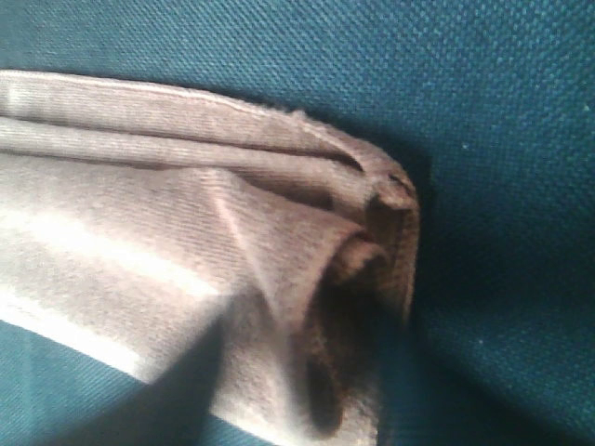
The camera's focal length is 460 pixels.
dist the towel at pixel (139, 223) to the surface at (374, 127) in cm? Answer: 7.0 cm
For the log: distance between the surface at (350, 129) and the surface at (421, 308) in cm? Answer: 5.4 cm
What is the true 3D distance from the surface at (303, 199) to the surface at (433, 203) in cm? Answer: 3.5 cm
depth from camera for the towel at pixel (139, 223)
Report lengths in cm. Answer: 12.9 cm
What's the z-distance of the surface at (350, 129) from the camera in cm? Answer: 13.2 cm
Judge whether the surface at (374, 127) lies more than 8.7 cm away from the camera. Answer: yes
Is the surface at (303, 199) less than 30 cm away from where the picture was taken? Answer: yes
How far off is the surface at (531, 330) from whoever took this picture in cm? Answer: 12.0 cm
